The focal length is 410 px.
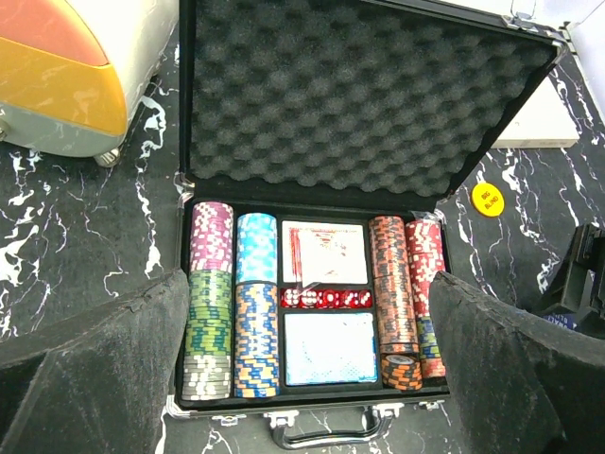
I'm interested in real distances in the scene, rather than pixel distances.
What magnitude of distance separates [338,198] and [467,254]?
19.2 centimetres

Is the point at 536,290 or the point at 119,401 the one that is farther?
the point at 536,290

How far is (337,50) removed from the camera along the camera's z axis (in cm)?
31.3

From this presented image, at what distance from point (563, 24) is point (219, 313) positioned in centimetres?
82.5

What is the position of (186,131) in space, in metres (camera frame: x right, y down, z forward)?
(-0.100, -0.082, 0.356)

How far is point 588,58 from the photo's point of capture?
2.413ft

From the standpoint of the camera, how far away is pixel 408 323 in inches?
15.90

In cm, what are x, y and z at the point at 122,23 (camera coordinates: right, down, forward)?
(-12.2, -13.8, 27.9)

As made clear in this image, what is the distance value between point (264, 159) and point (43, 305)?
0.789ft

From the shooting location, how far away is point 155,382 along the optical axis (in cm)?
11.8

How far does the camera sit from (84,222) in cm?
40.4

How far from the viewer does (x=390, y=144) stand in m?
0.40

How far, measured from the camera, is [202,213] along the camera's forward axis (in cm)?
39.0

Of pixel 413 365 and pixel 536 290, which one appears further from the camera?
pixel 536 290

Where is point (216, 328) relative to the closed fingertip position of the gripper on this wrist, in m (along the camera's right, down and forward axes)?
(-0.076, 0.069, 0.206)

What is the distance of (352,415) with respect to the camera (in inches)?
15.86

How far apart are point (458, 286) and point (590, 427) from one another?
0.06m

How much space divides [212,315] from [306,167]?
17.1cm

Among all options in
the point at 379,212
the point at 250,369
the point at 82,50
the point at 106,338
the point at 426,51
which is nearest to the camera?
the point at 106,338

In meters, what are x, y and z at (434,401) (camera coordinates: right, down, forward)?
(0.130, 0.171, 0.395)

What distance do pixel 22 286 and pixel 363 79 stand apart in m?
0.35

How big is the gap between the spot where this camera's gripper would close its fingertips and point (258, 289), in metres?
0.23

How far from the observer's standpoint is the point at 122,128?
1.103ft

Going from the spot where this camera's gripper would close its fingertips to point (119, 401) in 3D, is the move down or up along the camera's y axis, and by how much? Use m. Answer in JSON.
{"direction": "down", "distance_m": 0.022}

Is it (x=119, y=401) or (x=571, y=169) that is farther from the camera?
(x=571, y=169)

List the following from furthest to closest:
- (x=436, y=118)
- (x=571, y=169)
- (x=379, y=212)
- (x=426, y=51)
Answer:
(x=571, y=169) → (x=379, y=212) → (x=436, y=118) → (x=426, y=51)

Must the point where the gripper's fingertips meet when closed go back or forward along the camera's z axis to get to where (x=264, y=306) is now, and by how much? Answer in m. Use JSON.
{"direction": "forward", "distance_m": 0.223}
